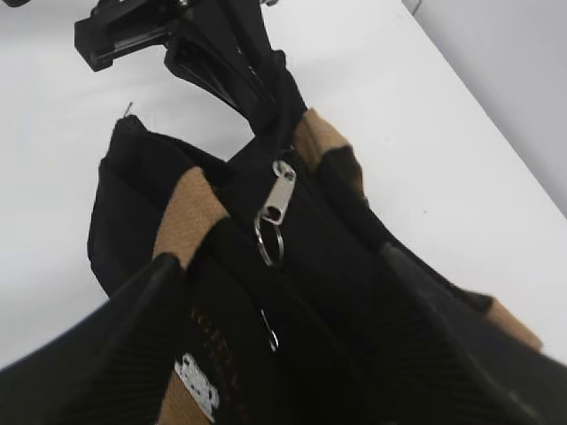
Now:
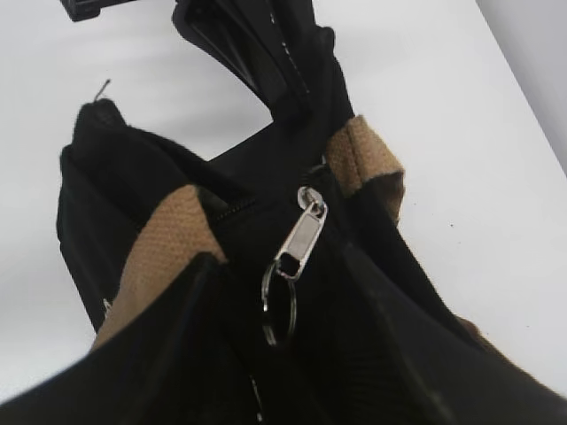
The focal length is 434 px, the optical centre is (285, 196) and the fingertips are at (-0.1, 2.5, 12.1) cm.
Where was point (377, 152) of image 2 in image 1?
[328, 133]
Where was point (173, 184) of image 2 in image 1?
[184, 168]
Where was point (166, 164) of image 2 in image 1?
[178, 155]
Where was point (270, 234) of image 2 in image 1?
[257, 195]
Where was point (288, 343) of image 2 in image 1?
[281, 264]
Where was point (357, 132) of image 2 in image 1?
[311, 120]
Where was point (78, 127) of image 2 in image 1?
[113, 138]
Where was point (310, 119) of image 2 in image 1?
[278, 121]
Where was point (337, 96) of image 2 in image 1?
[294, 98]
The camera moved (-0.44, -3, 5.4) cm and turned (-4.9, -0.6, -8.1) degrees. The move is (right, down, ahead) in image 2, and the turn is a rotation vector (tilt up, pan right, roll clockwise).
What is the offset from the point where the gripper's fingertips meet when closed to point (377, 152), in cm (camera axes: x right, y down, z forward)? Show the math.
In image 1: (328, 133)
Lens distortion: small
Corrected for the turn = (328, 133) rotated by (4.9, 0.6, 8.1) degrees = (345, 102)
Shift in y = 102 - 152 = -50 px
Pixels from centre = 102 - 196 = -94 px
Depth = (focal length * move down - pixels from centre * move ahead) / shift = (434 * (-3) - (-94) * 5.4) / (-50) = (-1302 - (-507.6)) / (-50) = -794.4 / (-50) = 15.9 cm
Right of the camera = (x - centre x) * depth / focal length = (377 - 285) * 15.9 / 434 = 3.4 cm
Down from the camera = (y - centre y) * depth / focal length = (152 - 196) * 15.9 / 434 = -1.6 cm
Offset = (right, down, depth) - fingertips = (3.4, -1.6, 15.9) - (-0.1, 2.5, 12.1) = (3.5, -4.1, 3.8) cm
Between the fingers? no
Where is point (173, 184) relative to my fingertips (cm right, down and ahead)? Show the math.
In image 1: (184, 168)
Lens distortion: small
Corrected for the turn = (184, 168) rotated by (4.9, 0.6, 8.1) degrees = (195, 117)
Shift in y = 117 - 184 = -67 px
Pixels from centre = 117 - 196 = -79 px
Depth = (focal length * move down - pixels from centre * move ahead) / shift = (434 * (-3) - (-79) * 5.4) / (-67) = (-1302 - (-426.6)) / (-67) = -875.4 / (-67) = 13.1 cm
Right of the camera = (x - centre x) * depth / focal length = (173 - 285) * 13.1 / 434 = -3.4 cm
Down from the camera = (y - centre y) * depth / focal length = (184 - 196) * 13.1 / 434 = -0.4 cm
Offset = (right, down, depth) - fingertips = (-3.4, -0.4, 13.1) - (-0.1, 2.5, 12.1) = (-3.3, -2.9, 1.0) cm
Between the fingers? no
